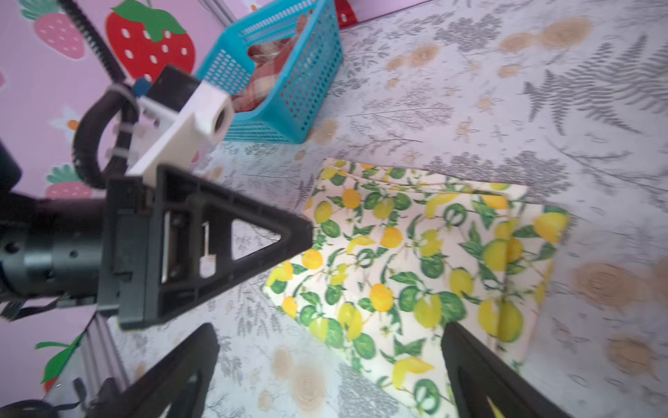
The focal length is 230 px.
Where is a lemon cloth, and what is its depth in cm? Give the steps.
Pixel: (404, 267)
Opposite edges: (367, 377), (463, 179)
Apparent size = √((463 − 367)² + (377 − 179)²) = 220 px
Real size ≈ 19.7 cm
Depth = focal length × real size ÷ apparent size = 230 × 19.7 ÷ 220 = 20.6 cm
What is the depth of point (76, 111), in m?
0.457
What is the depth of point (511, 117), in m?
0.237
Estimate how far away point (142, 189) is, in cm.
11.7
